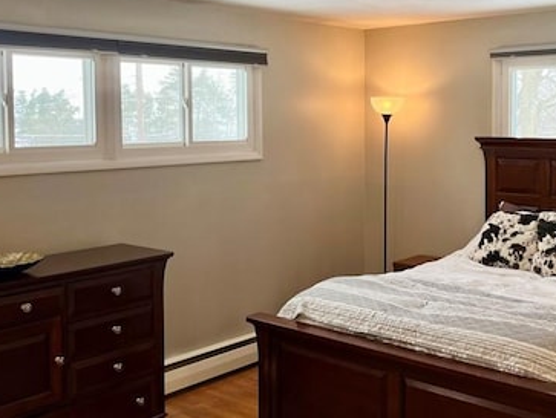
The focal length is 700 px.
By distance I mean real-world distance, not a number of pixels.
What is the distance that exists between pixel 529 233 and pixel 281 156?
1.77 m

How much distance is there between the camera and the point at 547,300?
3169 mm

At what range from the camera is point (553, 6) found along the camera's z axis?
422 centimetres

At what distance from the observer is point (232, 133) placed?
4.62m

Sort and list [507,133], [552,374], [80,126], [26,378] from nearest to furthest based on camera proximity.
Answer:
[552,374]
[26,378]
[80,126]
[507,133]

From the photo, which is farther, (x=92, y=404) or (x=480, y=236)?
(x=480, y=236)

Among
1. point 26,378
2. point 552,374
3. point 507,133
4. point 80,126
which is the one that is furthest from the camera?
point 507,133

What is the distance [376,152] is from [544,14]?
1662 millimetres

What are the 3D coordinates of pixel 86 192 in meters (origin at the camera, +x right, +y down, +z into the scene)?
(-1.02, -0.10, 3.88)

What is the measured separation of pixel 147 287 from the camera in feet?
12.0

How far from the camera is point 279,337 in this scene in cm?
333

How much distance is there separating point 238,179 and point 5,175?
1489mm

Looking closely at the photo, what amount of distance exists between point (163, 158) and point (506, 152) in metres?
2.24

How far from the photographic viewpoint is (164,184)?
422 cm

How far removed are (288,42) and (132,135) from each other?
1.37 meters

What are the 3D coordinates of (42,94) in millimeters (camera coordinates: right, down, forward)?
(-1214, -600, 3729)

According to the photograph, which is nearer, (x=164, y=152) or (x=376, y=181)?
(x=164, y=152)

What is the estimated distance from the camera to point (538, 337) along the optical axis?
2.62 meters

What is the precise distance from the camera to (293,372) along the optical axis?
329 centimetres

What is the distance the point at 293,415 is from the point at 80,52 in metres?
2.17

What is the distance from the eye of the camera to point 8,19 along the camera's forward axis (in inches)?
138

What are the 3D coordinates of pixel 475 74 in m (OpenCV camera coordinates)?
(1.39, -0.95, 4.78)

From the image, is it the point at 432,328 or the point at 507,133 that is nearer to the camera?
the point at 432,328
